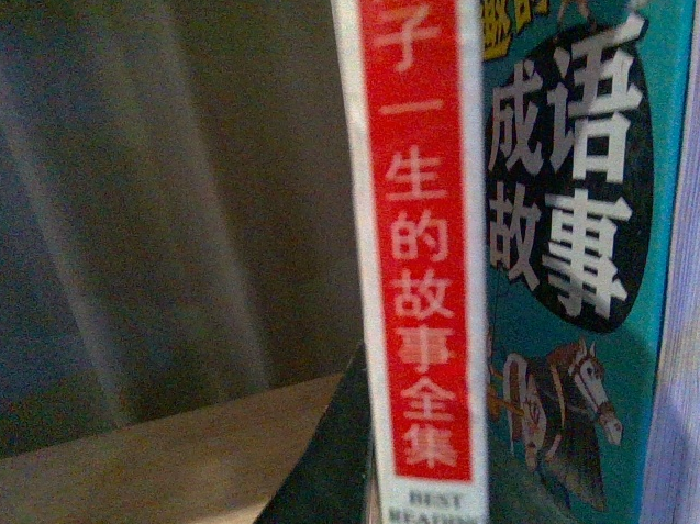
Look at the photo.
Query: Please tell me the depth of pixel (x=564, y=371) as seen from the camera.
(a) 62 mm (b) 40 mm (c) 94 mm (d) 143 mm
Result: d
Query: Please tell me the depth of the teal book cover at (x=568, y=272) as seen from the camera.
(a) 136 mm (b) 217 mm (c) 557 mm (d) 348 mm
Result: a
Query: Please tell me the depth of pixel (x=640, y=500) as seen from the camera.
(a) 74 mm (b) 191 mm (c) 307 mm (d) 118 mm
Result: d
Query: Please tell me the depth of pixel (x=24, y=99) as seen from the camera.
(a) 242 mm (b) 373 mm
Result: b
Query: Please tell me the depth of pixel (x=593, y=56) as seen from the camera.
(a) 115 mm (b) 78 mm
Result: a
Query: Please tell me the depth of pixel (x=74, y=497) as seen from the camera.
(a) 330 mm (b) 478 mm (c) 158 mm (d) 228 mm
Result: a
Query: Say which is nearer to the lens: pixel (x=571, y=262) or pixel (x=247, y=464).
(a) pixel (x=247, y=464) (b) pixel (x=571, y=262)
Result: b
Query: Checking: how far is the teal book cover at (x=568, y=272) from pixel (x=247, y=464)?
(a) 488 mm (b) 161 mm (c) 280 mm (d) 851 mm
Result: c
